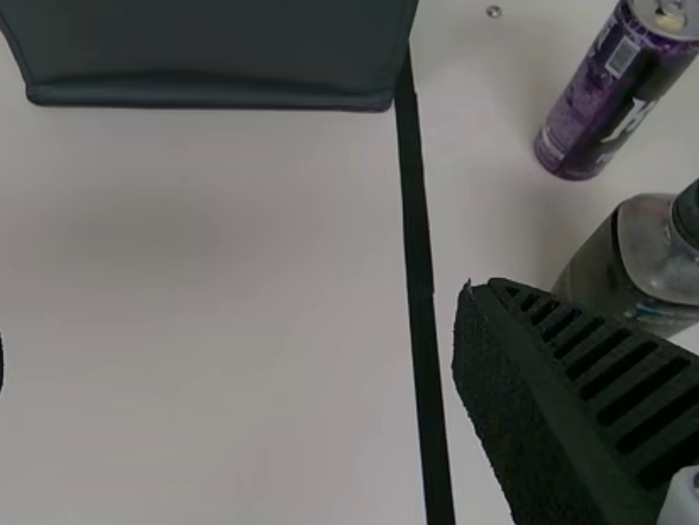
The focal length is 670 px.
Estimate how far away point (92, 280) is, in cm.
47.1
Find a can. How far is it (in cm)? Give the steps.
Location: (664, 21)
Edges: (591, 49), (656, 103)
Apparent size = √((656 − 591)² + (103 − 49)²) = 85 px
True size ≈ 5.4 cm
Depth = focal length × true size ÷ apparent size = 670 × 5.4 ÷ 85 = 42.6 cm
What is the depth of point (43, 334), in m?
0.453
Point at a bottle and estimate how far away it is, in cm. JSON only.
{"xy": [664, 266], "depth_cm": 34.2}
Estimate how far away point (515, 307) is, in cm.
10.2
